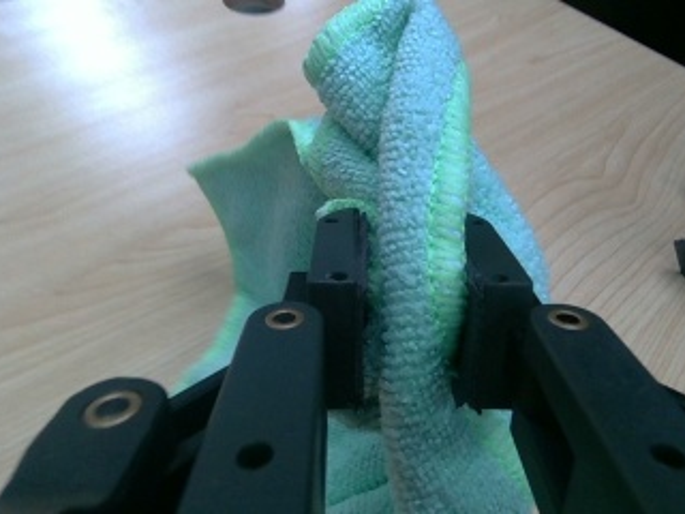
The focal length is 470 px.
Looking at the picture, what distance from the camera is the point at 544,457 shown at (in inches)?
2.69

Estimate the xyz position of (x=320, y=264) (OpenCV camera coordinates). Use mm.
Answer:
(-4, 1, 86)

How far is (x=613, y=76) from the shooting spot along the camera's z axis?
35.6 cm

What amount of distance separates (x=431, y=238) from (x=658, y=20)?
497 millimetres

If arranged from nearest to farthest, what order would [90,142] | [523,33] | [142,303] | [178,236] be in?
[142,303]
[178,236]
[90,142]
[523,33]

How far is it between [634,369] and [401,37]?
8.1cm

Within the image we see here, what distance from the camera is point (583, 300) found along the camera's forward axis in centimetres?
22.7

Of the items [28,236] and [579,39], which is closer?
[28,236]

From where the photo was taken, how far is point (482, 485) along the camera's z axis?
0.090 metres

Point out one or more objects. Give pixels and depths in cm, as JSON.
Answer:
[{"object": "towel", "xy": [409, 215], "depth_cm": 9.0}]

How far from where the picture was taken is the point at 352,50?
102 millimetres

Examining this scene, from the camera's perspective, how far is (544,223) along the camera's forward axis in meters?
0.256

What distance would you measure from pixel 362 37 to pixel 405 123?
0.025 meters

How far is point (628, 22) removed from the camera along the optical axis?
43.2 centimetres

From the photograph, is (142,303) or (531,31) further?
(531,31)

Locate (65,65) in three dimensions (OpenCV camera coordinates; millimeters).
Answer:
(-179, -124, 310)

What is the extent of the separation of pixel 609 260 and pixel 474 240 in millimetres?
189

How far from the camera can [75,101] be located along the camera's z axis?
28.9 centimetres
